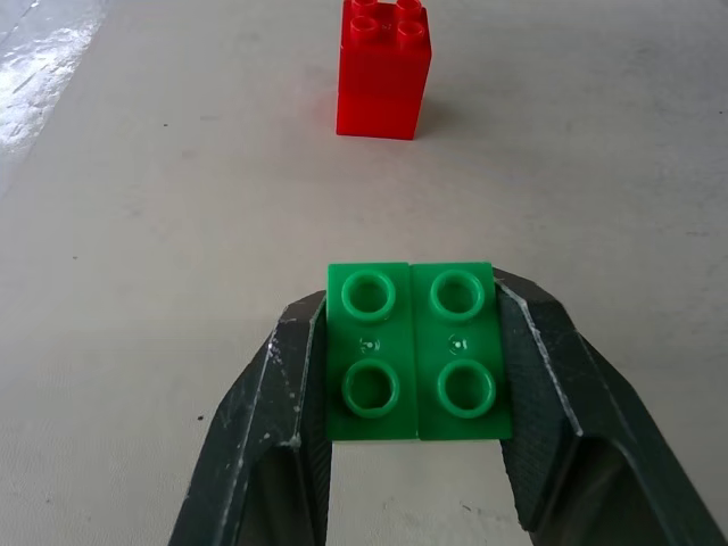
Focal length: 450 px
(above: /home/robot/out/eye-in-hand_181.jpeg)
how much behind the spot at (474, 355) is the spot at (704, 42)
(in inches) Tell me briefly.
Approximately 5.8 inches.
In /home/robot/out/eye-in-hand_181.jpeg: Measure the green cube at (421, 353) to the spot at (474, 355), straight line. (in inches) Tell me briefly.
It comes to 0.4 inches.
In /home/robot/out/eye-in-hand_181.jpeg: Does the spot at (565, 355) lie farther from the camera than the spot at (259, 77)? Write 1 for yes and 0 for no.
0
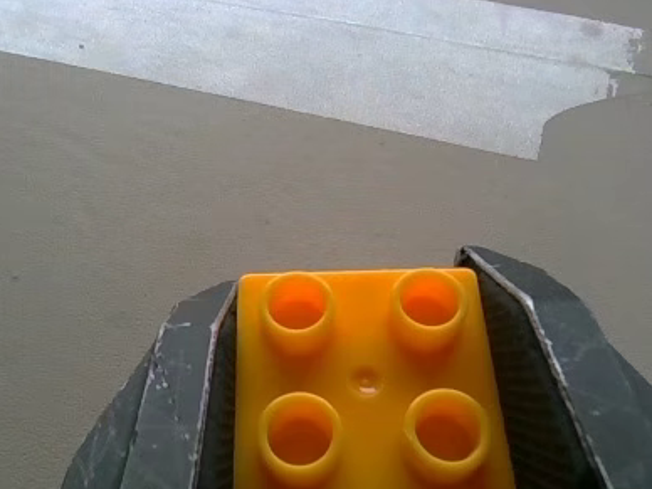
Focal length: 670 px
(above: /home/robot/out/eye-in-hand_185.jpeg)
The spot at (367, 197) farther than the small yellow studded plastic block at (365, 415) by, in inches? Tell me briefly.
by 2.8 inches
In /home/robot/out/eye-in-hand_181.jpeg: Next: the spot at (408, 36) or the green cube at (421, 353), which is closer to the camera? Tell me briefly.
The green cube at (421, 353) is the nearer one.
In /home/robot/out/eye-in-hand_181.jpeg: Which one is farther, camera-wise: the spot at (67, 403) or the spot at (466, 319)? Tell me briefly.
The spot at (67, 403), by depth.
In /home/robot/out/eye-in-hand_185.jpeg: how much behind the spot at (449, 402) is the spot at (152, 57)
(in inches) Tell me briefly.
The spot at (152, 57) is 3.9 inches farther back.
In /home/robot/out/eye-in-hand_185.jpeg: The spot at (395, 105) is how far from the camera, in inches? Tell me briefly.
6.8 inches, roughly.
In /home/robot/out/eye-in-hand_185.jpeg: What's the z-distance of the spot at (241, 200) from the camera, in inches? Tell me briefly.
About 5.7 inches from the camera.
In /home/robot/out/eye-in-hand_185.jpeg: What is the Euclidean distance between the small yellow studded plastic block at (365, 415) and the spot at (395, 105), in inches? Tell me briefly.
Around 4.3 inches, point to point.
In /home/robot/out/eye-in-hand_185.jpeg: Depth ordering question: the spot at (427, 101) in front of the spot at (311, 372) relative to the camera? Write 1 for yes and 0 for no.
0
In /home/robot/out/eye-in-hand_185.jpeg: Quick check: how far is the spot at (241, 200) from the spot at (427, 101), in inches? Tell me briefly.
Around 2.4 inches, point to point.
